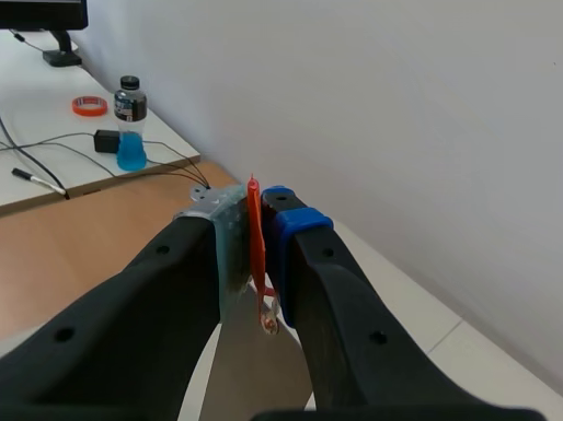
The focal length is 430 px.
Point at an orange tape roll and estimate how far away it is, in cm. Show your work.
Pixel: (89, 106)
Edge pixels: (71, 106), (107, 106)
Span in pixels = 107 - 71 = 36 px
Real span ≈ 9.4 cm
Distance = focal length * real span / span in pixels = 430 * 9.4 / 36 = 112.3 cm
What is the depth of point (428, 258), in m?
0.742
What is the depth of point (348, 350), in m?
0.063
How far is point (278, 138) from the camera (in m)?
0.924
